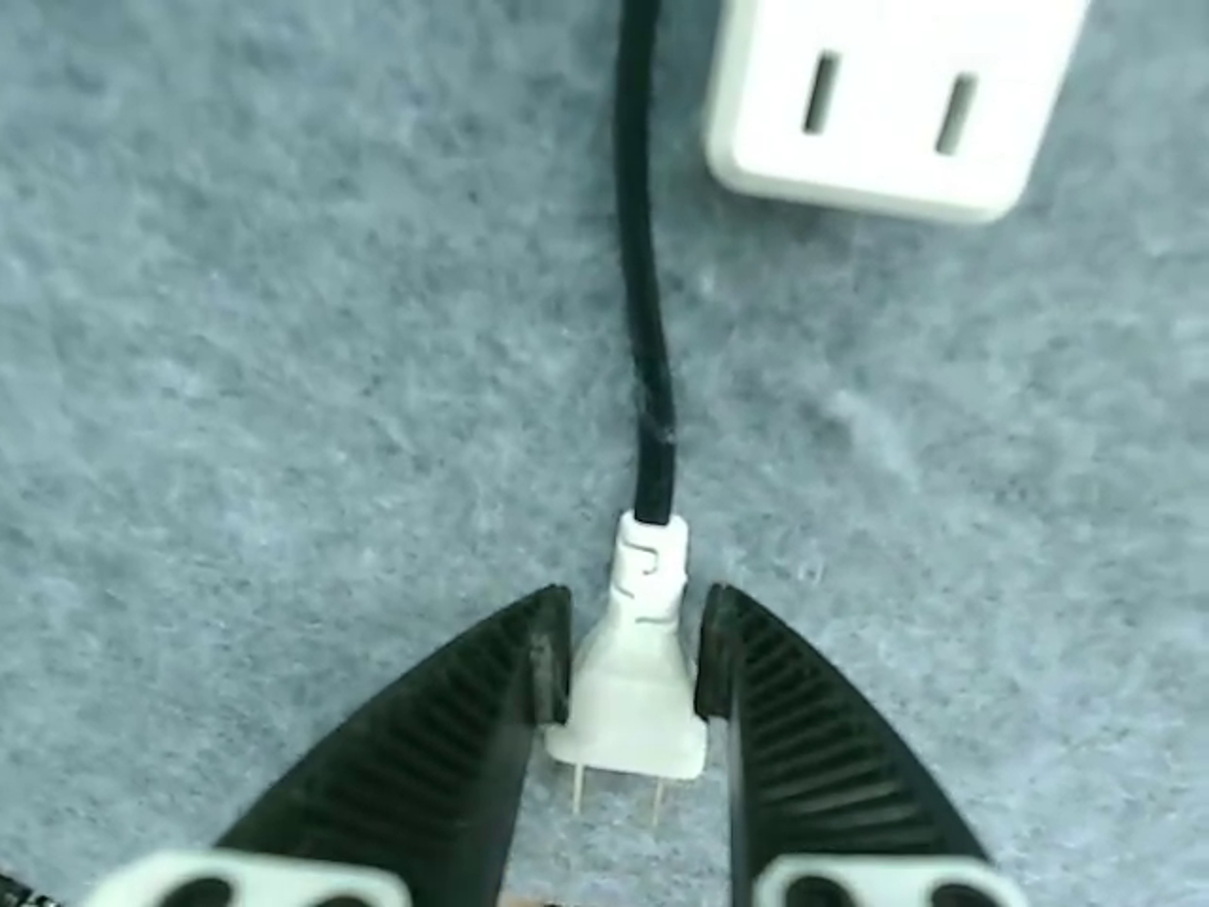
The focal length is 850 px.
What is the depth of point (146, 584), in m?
0.130
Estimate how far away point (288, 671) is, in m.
0.136
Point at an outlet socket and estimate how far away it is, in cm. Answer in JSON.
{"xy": [892, 106], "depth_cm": 7.4}
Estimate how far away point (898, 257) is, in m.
0.099
